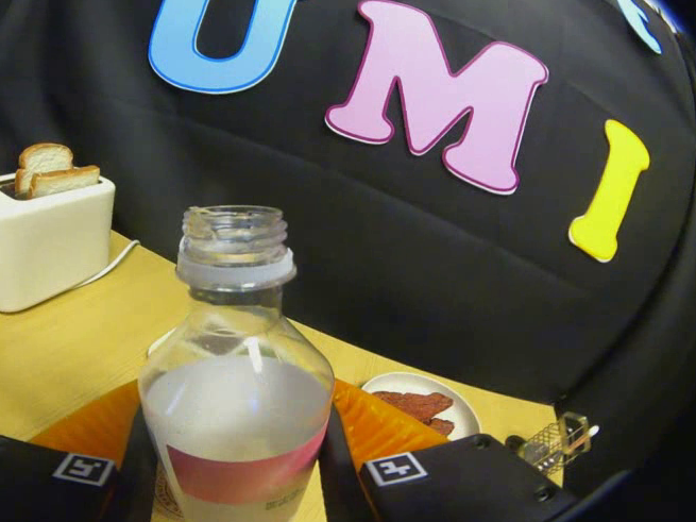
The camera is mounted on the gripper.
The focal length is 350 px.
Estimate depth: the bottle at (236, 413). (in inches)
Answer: 3.3 inches from the camera.
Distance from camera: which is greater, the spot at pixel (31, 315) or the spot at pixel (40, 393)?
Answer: The spot at pixel (31, 315) is more distant.
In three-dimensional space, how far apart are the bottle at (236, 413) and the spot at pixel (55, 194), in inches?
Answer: About 16.2 inches.
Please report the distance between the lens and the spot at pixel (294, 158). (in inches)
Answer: It's roughly 22.0 inches from the lens.
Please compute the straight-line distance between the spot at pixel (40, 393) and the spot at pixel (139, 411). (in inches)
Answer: 11.0 inches or so.
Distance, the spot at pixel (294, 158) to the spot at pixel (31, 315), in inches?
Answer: I get 19.5 inches.
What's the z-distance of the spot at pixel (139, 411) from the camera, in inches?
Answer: Its depth is about 3.8 inches.
